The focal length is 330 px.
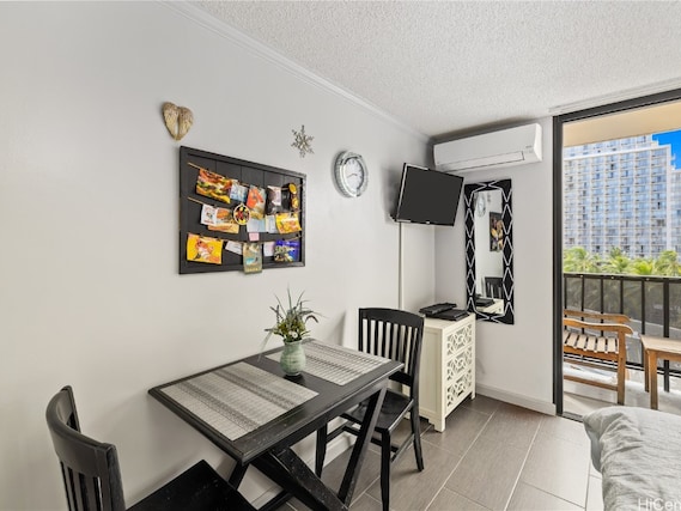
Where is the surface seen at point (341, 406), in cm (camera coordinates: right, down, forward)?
(1, 61, 135)

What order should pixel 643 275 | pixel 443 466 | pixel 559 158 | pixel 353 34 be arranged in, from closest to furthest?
pixel 353 34 → pixel 443 466 → pixel 559 158 → pixel 643 275

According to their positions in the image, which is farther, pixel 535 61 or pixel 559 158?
pixel 559 158

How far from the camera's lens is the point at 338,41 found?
174 centimetres

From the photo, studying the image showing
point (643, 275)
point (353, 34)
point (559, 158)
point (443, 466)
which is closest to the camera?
point (353, 34)

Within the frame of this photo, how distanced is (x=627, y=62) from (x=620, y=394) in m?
2.58

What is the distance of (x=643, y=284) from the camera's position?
128 inches

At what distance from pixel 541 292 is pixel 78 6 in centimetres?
330

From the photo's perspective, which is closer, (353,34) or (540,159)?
(353,34)

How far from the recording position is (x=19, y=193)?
1.12 meters

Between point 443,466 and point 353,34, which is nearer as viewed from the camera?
point 353,34

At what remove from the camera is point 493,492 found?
1.90 m

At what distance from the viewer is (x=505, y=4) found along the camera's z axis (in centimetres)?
143

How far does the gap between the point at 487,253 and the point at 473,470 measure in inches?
70.6

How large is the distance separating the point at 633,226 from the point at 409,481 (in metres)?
3.19

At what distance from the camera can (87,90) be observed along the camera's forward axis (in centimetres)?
126

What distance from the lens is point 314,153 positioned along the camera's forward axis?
2.11 metres

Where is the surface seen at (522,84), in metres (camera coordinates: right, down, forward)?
(1.20, -1.13, 2.15)

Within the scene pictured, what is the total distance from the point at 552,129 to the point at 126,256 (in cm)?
308

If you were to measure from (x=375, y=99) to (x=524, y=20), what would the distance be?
1.08 meters

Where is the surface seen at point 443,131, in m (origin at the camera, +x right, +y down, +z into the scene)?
(0.97, -1.16, 3.08)

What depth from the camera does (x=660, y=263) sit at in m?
3.11

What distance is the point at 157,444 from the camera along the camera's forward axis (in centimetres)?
144
